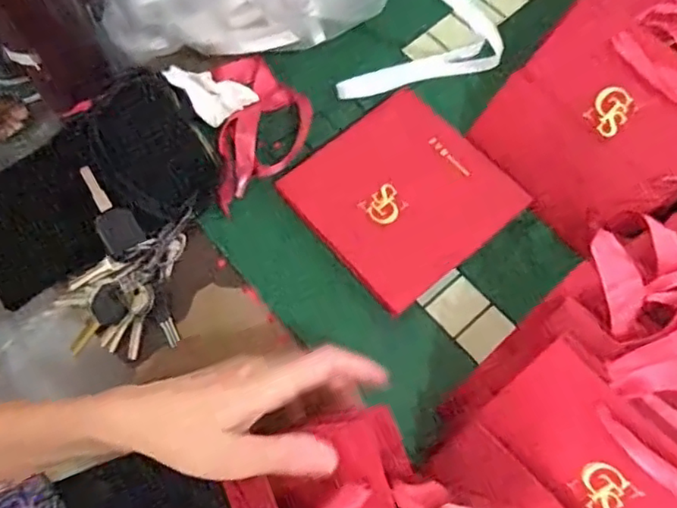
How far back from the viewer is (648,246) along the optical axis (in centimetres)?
38.9

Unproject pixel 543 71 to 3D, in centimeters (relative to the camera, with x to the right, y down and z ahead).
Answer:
(15.0, -13.4, 45.6)

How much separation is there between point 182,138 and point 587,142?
302 mm

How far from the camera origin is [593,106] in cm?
44.5

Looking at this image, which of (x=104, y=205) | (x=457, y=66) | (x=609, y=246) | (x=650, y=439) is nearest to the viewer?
(x=650, y=439)

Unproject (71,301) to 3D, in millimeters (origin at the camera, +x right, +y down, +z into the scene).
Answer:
(-202, 36, 453)

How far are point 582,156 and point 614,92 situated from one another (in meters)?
0.05

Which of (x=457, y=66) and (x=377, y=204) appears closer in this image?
(x=377, y=204)

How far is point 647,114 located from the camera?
1.408 ft

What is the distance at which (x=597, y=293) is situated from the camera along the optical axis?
363 mm

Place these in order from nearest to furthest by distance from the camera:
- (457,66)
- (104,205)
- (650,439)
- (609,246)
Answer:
(650,439) < (609,246) < (104,205) < (457,66)

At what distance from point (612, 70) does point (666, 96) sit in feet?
0.13

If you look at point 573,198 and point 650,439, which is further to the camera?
point 573,198

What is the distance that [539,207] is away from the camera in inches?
18.41

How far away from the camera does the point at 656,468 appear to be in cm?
32.5

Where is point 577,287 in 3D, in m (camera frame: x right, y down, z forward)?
(0.143, 0.020, 0.371)

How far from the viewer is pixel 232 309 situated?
0.46 m

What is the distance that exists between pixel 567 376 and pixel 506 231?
0.520 ft

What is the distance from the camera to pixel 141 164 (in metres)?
0.46

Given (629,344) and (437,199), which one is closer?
(629,344)

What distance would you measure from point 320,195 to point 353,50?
13.8cm

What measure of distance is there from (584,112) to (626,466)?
24.6 cm

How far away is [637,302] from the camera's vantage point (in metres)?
0.36
